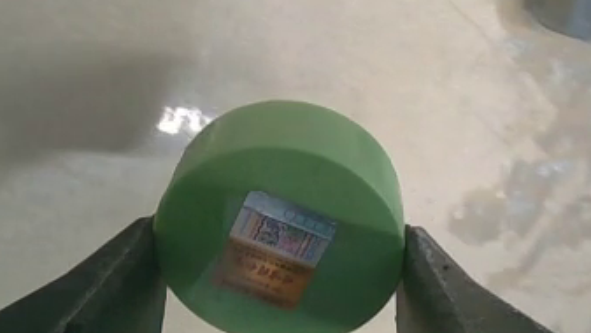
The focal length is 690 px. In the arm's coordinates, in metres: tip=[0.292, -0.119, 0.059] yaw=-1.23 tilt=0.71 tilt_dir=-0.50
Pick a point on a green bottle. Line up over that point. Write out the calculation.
Green bottle: at (277, 218)
Going straight down, the gripper lands at: (280, 239)
Gap right in the picture: about -0.009 m
Gap up in the picture: about 0.015 m
Picture right, in the arm's axes = (cos(yaw), sin(yaw)) = (cos(-1.23), sin(-1.23)) = (0.334, -0.942)
Picture up, in the arm's axes = (-sin(yaw), cos(yaw)) = (0.942, 0.334)
Move = gap right * picture right + gap up * picture up = -0.009 * (0.334, -0.942) + 0.015 * (0.942, 0.334) = (0.011, 0.013) m
Goal = tip + move = (0.292, -0.119) + (0.011, 0.013) = (0.303, -0.106) m
Length of the move = sqrt(0.011^2 + 0.013^2) = 0.017 m
Lined up before moving (within 0.02 m)? 0.017 < 0.02, so yes
